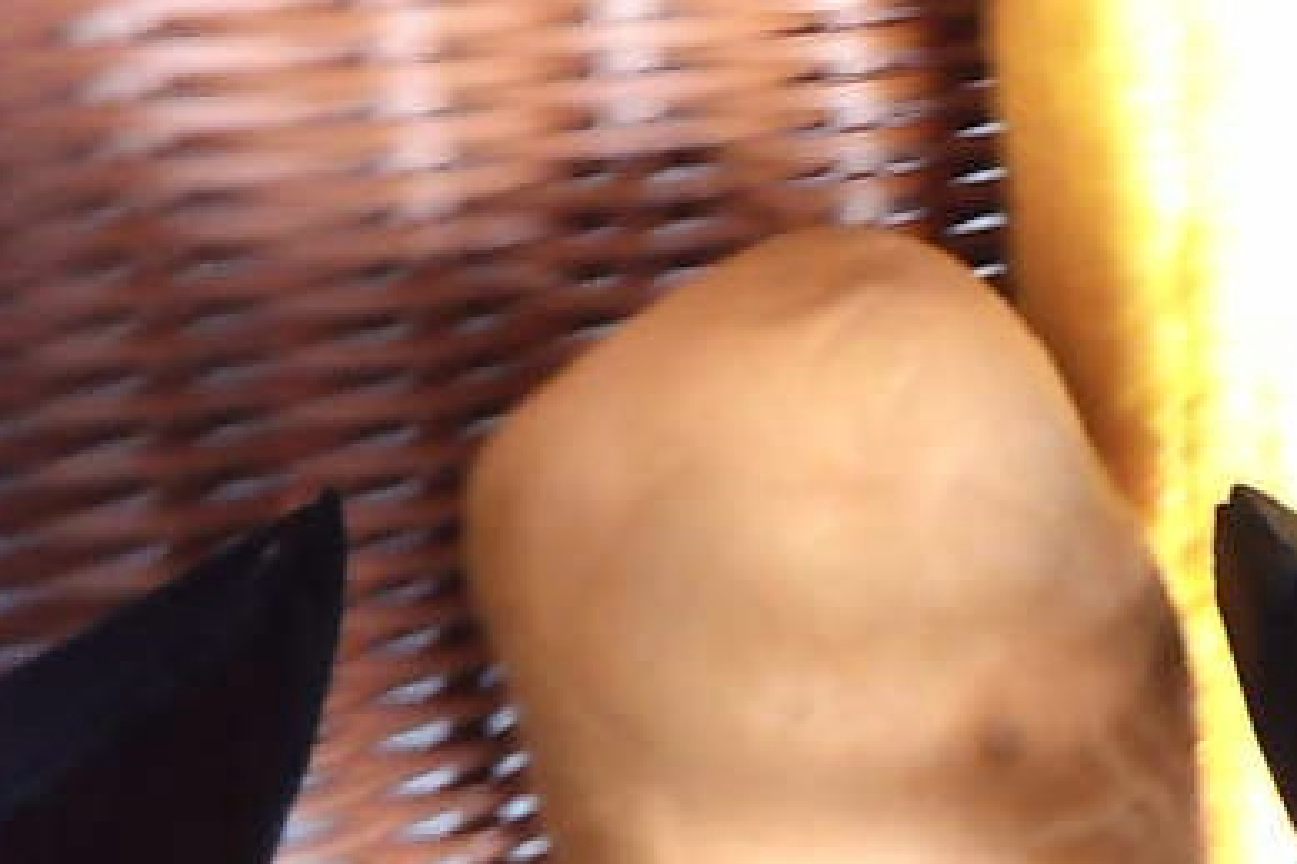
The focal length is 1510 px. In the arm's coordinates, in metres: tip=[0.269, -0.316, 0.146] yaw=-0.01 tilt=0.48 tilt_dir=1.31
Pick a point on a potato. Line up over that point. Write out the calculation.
Potato: at (828, 638)
Going straight down, the gripper lands at: (785, 543)
Offset right in the picture ≈ 0.002 m
Offset up in the picture ≈ -0.006 m
Picture right, in the arm's axes = (cos(yaw), sin(yaw)) = (cos(-0.01), sin(-0.01)) = (1.000, -0.010)
Picture up, in the arm's axes = (-sin(yaw), cos(yaw)) = (0.010, 1.000)
Move = offset right × picture right + offset up × picture up = 0.002 × (1.000, -0.010) + (-0.006) × (0.010, 1.000) = (0.002, -0.006) m
Goal = tip + move = (0.269, -0.316) + (0.002, -0.006) = (0.271, -0.322) m
Length of the move = √(0.002² + (-0.006)²) = 0.006 m
Lined up already (within 0.02 m)? 0.006 < 0.02, so yes
